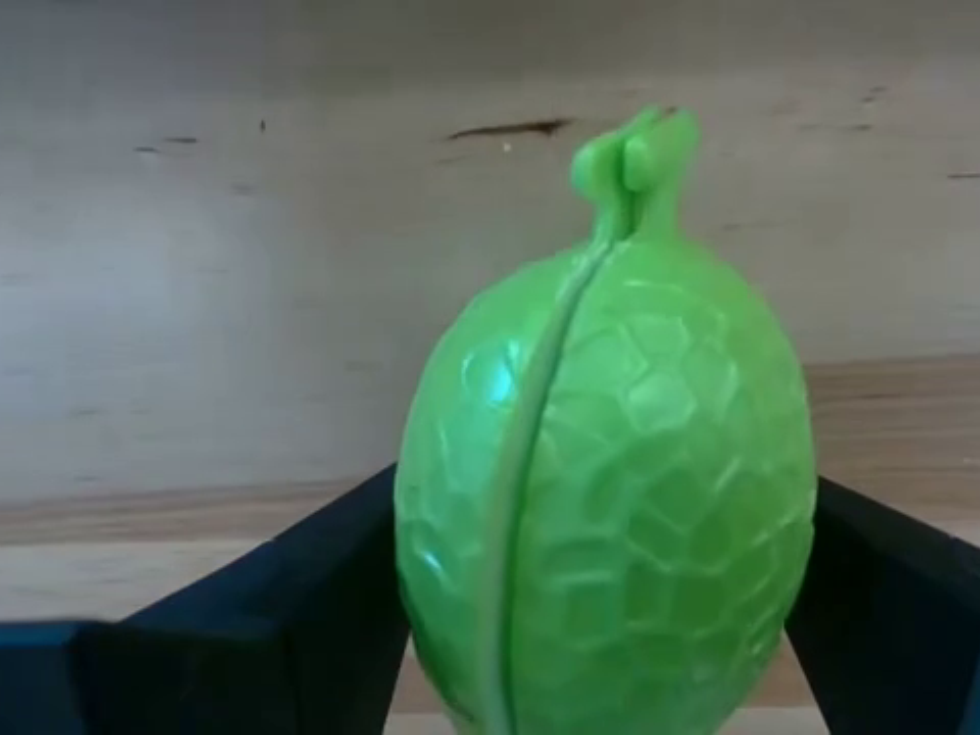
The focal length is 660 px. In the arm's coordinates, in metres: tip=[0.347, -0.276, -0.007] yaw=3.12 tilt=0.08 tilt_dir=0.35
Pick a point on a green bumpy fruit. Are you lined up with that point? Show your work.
Green bumpy fruit: at (605, 533)
Spot straight below the gripper: (592, 483)
Error right in the picture ~ 0.000 m
Error up in the picture ~ 0.018 m, after correcting for the viewing angle (in raw pixels, the point is below the landing spot)
Picture right, in the arm's axes = (cos(yaw), sin(yaw)) = (cos(3.12), sin(3.12)) = (-1.000, 0.022)
Picture up, in the arm's axes = (-sin(yaw), cos(yaw)) = (-0.022, -1.000)
Move = error right * picture right + error up * picture up = 0.000 * (-1.000, 0.022) + 0.018 * (-0.022, -1.000) = (0.000, -0.018) m
New position = tip + move = (0.347, -0.276) + (0.000, -0.018) = (0.347, -0.294) m
Distance to move = sqrt(0.000**2 + (-0.018)**2) = 0.018 m
Lined up (within 0.02 m)? 0.018 < 0.02, so yes
